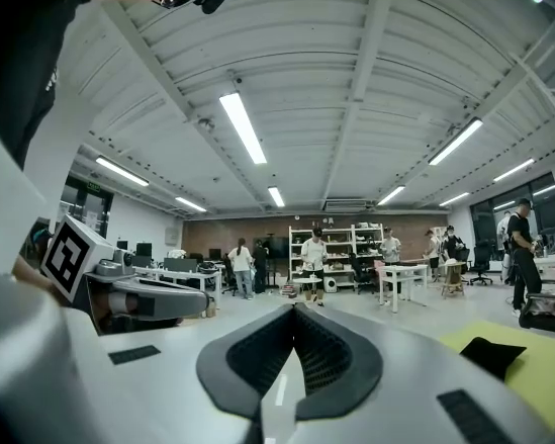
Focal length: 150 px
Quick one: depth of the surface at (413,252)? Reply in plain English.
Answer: The surface at (413,252) is at a depth of 13.0 feet.
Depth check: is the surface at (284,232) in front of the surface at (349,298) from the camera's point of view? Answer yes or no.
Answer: no
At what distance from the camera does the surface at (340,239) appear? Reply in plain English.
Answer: The estimated depth of the surface at (340,239) from the camera is 15.2 feet.
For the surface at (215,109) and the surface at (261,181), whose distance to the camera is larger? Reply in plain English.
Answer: Checking the surface at (215,109) against the surface at (261,181), the farther from the camera turns out to be the surface at (261,181).
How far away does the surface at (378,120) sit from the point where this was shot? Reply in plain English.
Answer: The distance from the camera to the surface at (378,120) comes out to 5.6 feet.
